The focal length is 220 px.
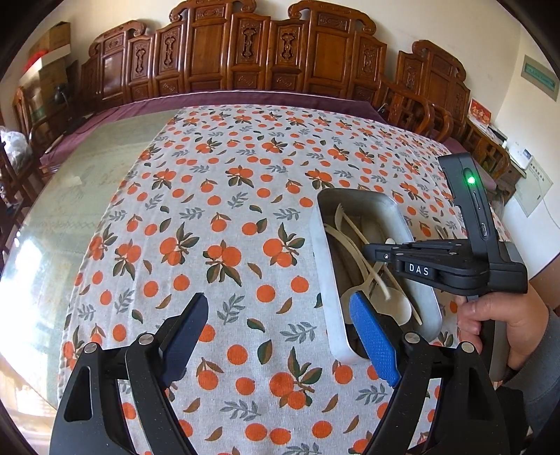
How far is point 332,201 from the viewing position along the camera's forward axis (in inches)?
11.43

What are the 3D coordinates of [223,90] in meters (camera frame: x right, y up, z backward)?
(-0.329, 0.858, -1.007)

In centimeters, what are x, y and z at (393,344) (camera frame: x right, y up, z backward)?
(4.7, -4.4, -7.2)

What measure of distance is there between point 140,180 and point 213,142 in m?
0.175

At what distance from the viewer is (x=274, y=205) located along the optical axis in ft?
1.050

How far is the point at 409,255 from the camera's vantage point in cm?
16.3

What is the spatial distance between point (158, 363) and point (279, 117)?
0.593 metres

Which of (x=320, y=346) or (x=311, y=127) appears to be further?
(x=311, y=127)

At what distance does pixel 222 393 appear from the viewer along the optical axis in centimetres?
16.9

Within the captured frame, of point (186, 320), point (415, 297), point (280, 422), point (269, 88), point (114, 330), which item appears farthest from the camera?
point (269, 88)

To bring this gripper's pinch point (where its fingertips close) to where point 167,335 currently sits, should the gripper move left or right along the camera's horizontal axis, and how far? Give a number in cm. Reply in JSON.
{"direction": "left", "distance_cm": 4.8}

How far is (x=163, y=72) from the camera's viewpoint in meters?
0.880

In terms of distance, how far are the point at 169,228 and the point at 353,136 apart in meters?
0.485

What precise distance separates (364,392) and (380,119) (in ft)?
3.853

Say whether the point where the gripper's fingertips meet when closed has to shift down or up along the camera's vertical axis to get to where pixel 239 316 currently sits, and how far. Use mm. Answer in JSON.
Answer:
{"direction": "down", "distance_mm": 50}

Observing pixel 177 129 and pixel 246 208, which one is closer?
pixel 246 208

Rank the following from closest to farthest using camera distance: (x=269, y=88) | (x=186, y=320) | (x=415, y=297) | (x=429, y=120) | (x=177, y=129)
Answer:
(x=186, y=320) → (x=415, y=297) → (x=177, y=129) → (x=429, y=120) → (x=269, y=88)

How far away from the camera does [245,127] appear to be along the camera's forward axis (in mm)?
469

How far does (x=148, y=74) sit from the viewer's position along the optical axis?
86.4cm

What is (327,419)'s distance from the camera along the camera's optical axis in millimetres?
158

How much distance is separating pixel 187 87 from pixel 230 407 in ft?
4.734

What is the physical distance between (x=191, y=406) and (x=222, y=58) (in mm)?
1418

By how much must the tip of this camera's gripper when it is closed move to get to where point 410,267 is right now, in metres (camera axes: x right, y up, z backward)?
(0.108, 0.011, -0.023)

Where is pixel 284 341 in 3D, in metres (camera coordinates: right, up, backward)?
(0.005, -0.108, -0.209)

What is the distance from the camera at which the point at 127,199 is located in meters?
0.304

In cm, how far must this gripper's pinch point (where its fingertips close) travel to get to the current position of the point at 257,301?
11.1

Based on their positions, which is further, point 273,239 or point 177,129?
point 177,129
